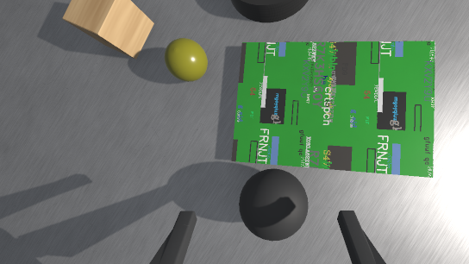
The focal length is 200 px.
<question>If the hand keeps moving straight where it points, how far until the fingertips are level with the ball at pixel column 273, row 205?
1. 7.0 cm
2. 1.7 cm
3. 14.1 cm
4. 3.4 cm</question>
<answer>2.</answer>
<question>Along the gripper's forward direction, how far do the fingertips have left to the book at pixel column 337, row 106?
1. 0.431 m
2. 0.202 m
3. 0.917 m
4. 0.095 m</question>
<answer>4.</answer>
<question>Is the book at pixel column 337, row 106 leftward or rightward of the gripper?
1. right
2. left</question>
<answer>1.</answer>
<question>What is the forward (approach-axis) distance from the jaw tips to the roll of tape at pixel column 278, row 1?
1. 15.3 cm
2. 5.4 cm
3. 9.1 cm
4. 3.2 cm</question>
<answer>1.</answer>
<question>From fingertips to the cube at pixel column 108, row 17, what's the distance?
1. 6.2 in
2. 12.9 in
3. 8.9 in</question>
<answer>3.</answer>
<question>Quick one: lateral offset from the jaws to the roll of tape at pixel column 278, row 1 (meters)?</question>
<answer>right 0.011 m</answer>
